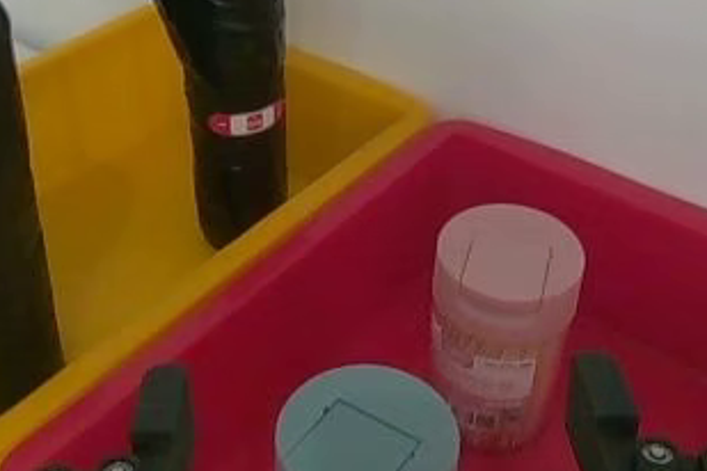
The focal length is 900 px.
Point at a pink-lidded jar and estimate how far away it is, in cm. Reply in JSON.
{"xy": [511, 264], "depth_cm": 28.8}
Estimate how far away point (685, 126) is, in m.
0.32
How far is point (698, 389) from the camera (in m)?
0.34
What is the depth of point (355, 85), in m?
0.40
